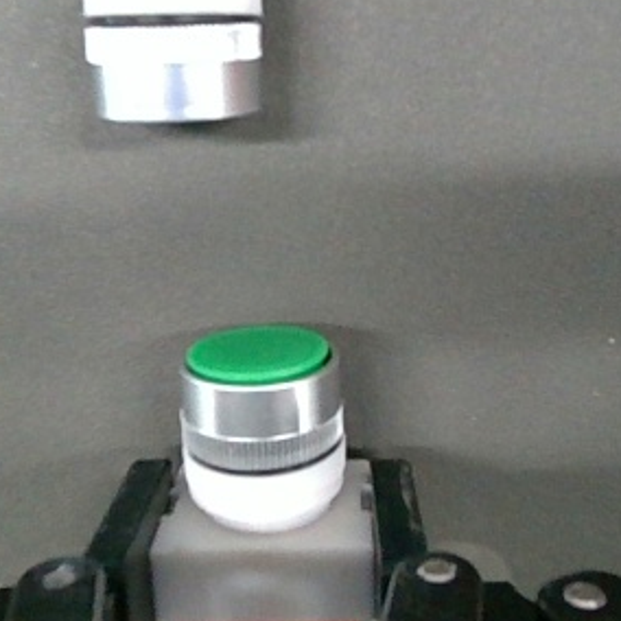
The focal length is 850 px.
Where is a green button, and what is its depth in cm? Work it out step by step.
Pixel: (248, 353)
Edge pixels: (186, 355), (329, 355)
Span in the image = 329 − 186 = 143 px
Real span ≈ 2.4 cm
Distance from the camera = focal length × real span / span in the image = 850 × 2.4 / 143 = 14.3 cm
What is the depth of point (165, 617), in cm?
13.7
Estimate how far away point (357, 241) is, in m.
0.157
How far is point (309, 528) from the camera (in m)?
0.141
